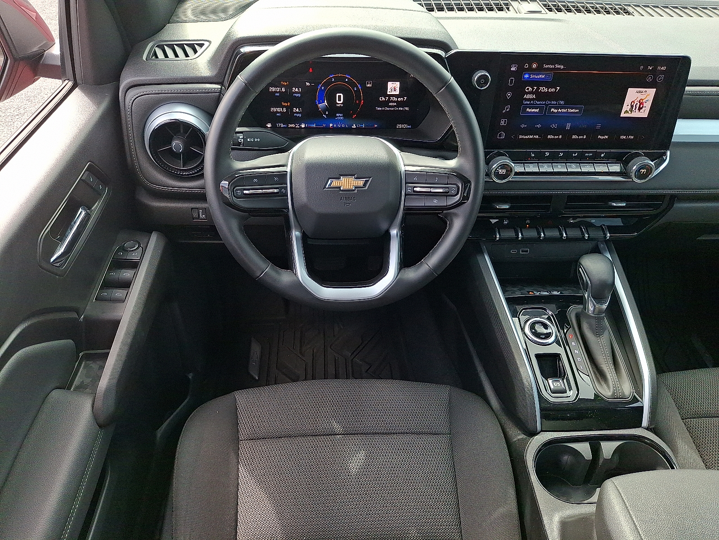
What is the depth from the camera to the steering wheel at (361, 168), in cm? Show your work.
Opposite edges: (204, 168), (484, 168)
True span across the line of sight ≈ 38.0 cm
Span in pixels = 484 − 204 = 280 px
Focal length ≈ 520 px
Depth = focal length × true span ÷ span in pixels = 520 × 38.0 ÷ 280 = 70.6 cm
